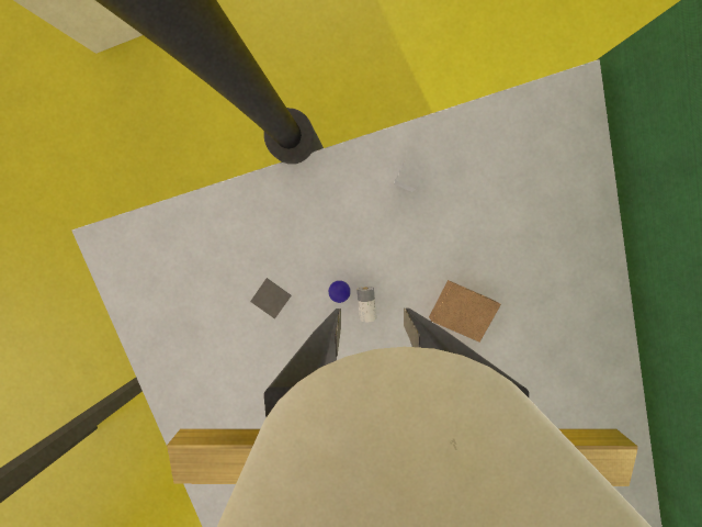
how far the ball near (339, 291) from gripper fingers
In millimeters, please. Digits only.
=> 297
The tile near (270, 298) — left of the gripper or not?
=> yep
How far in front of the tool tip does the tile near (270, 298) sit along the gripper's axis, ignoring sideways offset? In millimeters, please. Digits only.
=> 328
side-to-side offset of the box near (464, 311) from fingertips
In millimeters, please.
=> right 194
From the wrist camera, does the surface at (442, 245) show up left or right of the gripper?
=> right
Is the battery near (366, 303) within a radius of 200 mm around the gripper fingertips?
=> nope
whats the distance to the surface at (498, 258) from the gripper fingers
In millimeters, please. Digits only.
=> 414
